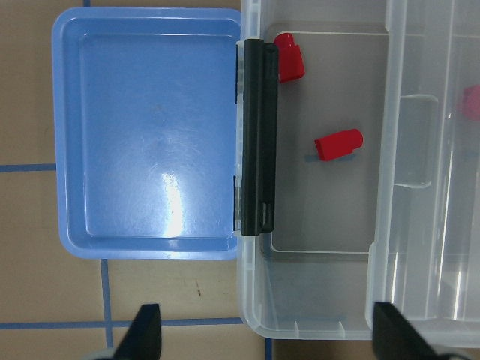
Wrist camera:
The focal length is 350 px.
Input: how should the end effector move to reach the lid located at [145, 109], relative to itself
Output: In the tool frame, the lid located at [145, 109] is offset from the fingertips by 5.8in left, 4.9in up and 13.3in forward.
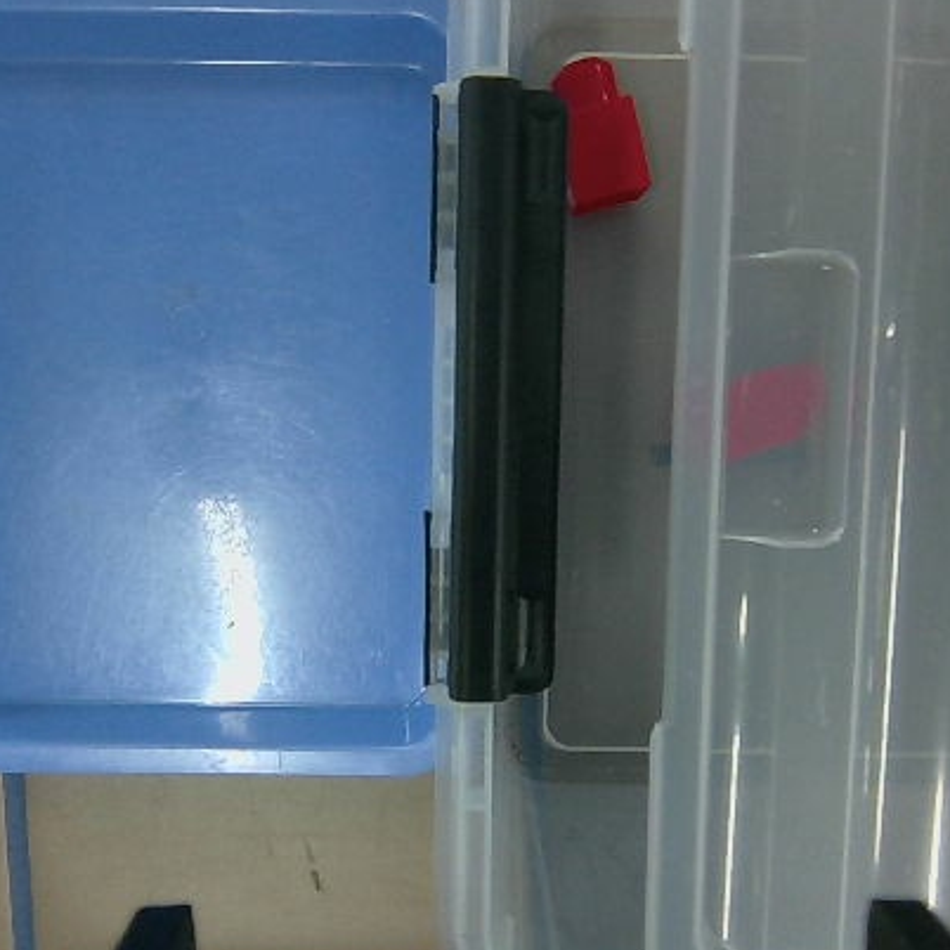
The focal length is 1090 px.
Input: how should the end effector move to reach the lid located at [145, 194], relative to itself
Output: In the tool frame, the lid located at [145, 194] is offset from the fingertips by 5.8in left, 6.5in up and 13.2in forward.
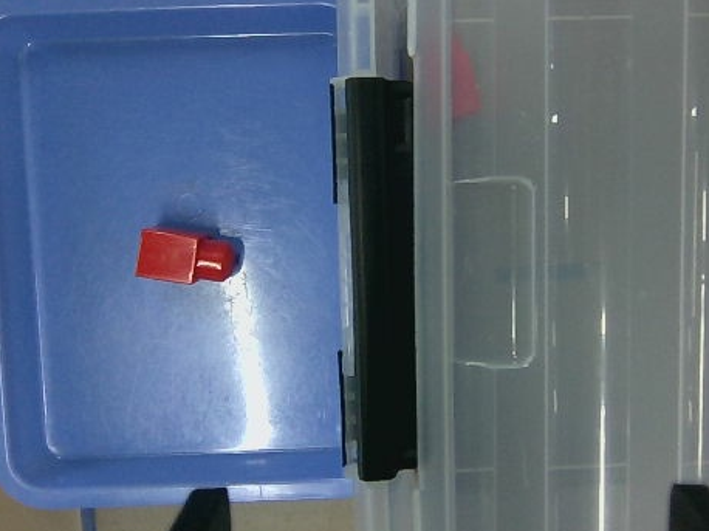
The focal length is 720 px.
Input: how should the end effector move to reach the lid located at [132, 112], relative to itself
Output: In the tool frame, the lid located at [132, 112] is offset from the fingertips by 7.5in left, 4.2in up and 13.1in forward.
